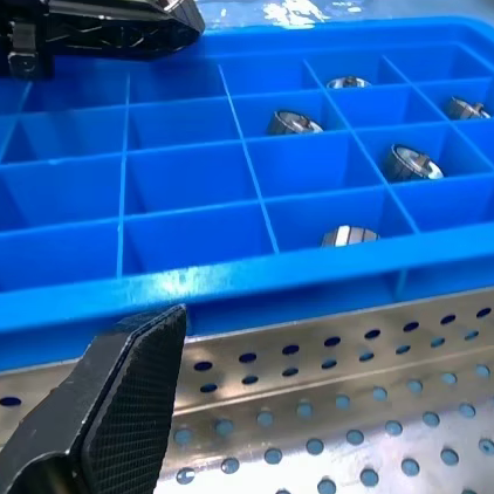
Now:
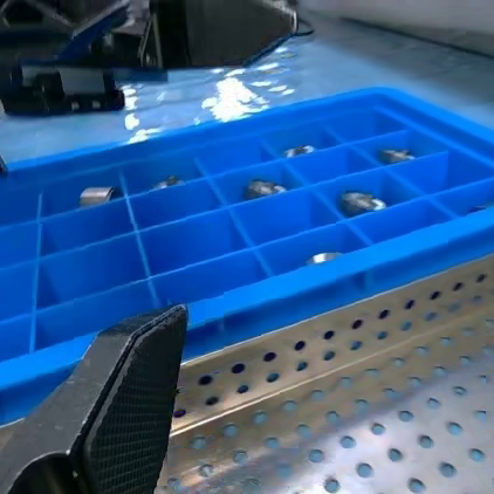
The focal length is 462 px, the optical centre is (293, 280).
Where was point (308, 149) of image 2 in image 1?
[360, 82]
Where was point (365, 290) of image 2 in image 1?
[392, 293]
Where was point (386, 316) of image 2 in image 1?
[413, 330]
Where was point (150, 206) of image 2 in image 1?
[150, 122]
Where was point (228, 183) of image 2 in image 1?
[253, 109]
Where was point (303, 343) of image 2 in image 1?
[295, 347]
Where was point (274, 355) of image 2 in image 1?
[253, 357]
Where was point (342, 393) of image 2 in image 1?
[334, 416]
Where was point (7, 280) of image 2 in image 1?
out of view
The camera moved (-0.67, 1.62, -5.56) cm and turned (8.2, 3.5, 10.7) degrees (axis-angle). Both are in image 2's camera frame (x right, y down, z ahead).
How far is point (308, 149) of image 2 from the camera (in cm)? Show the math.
Same point in image 1: (360, 82)
Lens distortion: small
Corrected for the turn = (360, 82) rotated by (-8.2, -3.5, -10.7) degrees = (299, 151)
Parallax in x = 299 − 308 = -9 px, too small to triangulate
Estimated depth ≈ 36.6 cm
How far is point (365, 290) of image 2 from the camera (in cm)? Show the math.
Same point in image 1: (392, 293)
Lens distortion: small
Corrected for the turn = (392, 293) rotated by (-8.2, -3.5, -10.7) degrees = (371, 343)
Parallax in y = 343 − 290 = 53 px
Pixels from centre = 343 − 280 = 63 px
Depth = (focal length × move down − pixels from centre × move ahead) ÷ parallax = (462 × 1.62 − 63 × (-5.56)) ÷ 53 = (748.44 − (-350.28)) ÷ 53 = 1098.72 ÷ 53 = 20.7 cm
